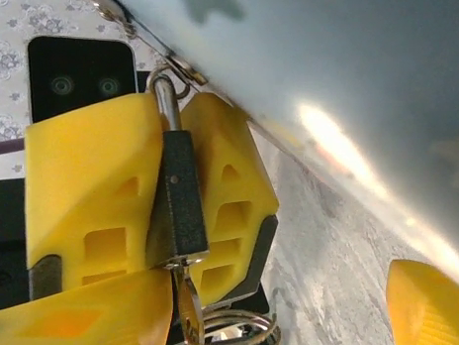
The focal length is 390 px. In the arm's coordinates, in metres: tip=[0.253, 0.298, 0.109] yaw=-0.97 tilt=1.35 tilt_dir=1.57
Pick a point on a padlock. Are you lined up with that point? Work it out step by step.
Padlock: pixel (177, 243)
Spot straight below the gripper: (278, 281)
Error right in the picture ≈ 0.010 m (measured in the arm's xy plane; from this camera angle, the point appears left of the landing spot)
Error up in the picture ≈ 0.011 m
Picture right, in the arm's axes = (cos(yaw), sin(yaw)) = (cos(-0.97), sin(-0.97)) = (0.565, -0.825)
Picture up, in the arm's axes = (-sin(yaw), cos(yaw)) = (0.825, 0.565)
Move = error right × picture right + error up × picture up = 0.010 × (0.565, -0.825) + 0.011 × (0.825, 0.565) = (0.015, -0.002) m
Goal = tip + move = (0.253, 0.298) + (0.015, -0.002) = (0.268, 0.296) m
Distance to move = √(0.015² + (-0.002)²) = 0.015 m
Lined up (within 0.02 m)? 0.015 < 0.02, so yes
